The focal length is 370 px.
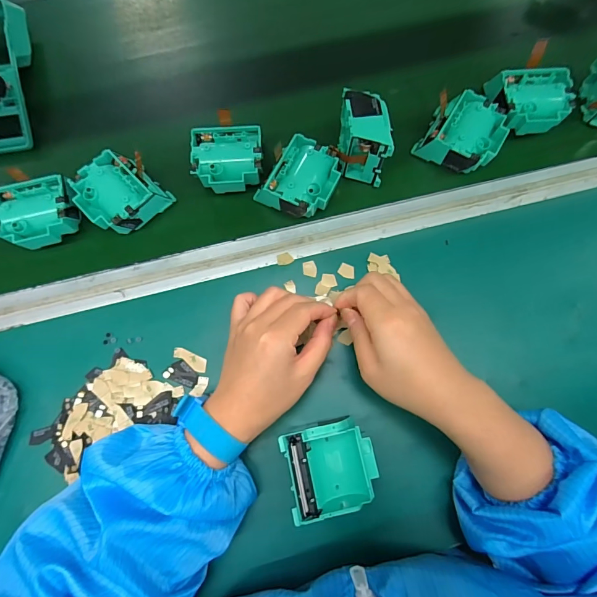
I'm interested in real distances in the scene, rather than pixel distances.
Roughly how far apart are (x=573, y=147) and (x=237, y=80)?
1.370ft

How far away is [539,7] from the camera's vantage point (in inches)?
19.07

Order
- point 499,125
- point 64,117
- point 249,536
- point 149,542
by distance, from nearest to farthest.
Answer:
point 149,542, point 249,536, point 499,125, point 64,117

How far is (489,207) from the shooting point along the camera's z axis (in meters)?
0.41

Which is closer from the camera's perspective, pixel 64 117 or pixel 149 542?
pixel 149 542

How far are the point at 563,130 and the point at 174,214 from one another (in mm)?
459

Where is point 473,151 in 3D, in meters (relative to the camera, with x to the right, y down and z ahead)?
(0.184, -0.155, 0.387)

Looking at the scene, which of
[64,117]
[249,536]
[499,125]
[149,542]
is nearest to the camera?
[149,542]

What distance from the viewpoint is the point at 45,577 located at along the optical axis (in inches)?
9.84

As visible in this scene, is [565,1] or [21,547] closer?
[21,547]

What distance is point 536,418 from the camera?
12.45 inches

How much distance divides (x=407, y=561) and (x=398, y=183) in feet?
1.20

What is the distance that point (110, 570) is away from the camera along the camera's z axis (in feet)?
0.81

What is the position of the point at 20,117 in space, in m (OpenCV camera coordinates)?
(-0.321, -0.209, 0.424)

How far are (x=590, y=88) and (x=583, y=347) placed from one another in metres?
0.30

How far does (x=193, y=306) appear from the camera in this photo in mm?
386

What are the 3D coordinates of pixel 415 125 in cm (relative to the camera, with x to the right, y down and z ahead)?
(13.7, -20.2, 43.1)

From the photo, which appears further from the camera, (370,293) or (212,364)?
(212,364)

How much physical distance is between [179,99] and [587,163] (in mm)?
483

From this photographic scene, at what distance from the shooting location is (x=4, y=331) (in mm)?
381

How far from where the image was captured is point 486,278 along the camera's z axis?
0.40 meters

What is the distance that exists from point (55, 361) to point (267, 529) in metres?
0.27

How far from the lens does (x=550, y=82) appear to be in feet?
1.33
